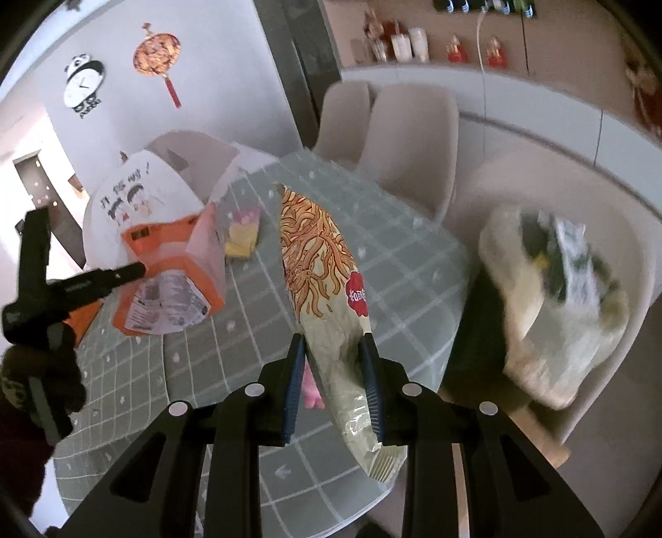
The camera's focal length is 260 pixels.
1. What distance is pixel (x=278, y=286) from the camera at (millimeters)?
334
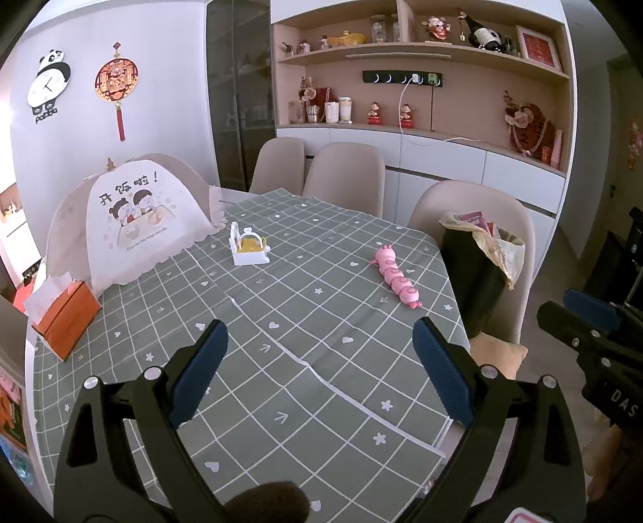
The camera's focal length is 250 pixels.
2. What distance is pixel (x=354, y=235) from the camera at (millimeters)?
554
